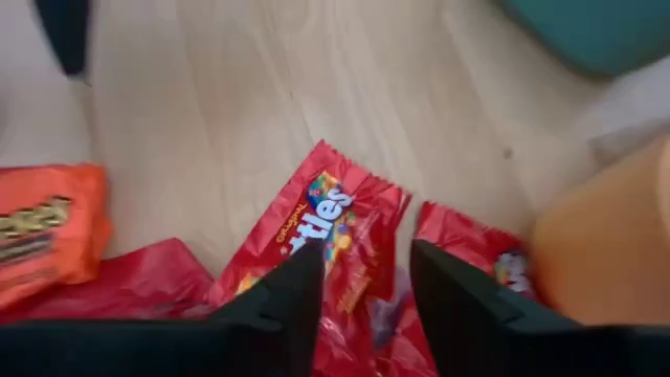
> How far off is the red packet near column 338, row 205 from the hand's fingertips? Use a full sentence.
The gap from the gripper tips to the red packet near column 338, row 205 is around 0.042 m.
